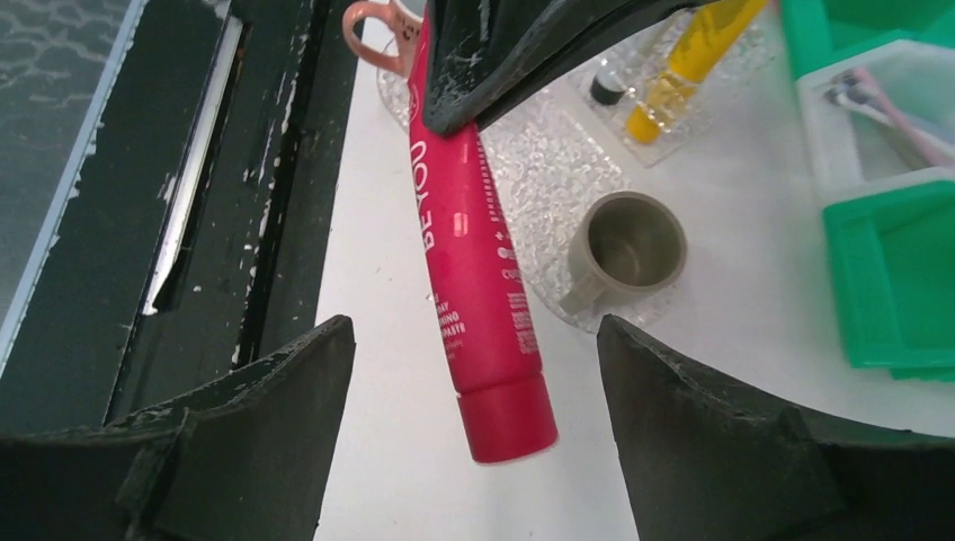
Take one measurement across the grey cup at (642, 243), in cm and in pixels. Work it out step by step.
Physical size ≈ 7.2 cm
Opposite edges: (568, 259), (684, 235)
Size in the image = √((684 - 568)² + (259 - 235)²) = 118 px
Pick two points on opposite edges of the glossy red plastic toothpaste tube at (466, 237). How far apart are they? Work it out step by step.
Physical size ≈ 2.8 cm
Opposite edges: (424, 247), (506, 228)
Size in the image = √((506 - 424)² + (247 - 228)²) = 84 px
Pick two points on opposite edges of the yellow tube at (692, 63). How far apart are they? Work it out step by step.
Physical size ≈ 2.8 cm
Opposite edges: (672, 48), (707, 74)
Size in the image = √((707 - 672)² + (74 - 48)²) = 44 px
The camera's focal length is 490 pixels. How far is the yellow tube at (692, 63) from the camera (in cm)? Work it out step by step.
Depth = focal length × physical size / size in the image = 490 × 2.8 / 44 = 31.2 cm
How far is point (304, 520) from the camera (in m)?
0.105
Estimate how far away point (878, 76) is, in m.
0.374
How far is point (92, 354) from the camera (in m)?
0.274
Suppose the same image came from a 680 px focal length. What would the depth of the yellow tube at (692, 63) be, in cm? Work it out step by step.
Depth = focal length × physical size / size in the image = 680 × 2.8 / 44 = 43.3 cm
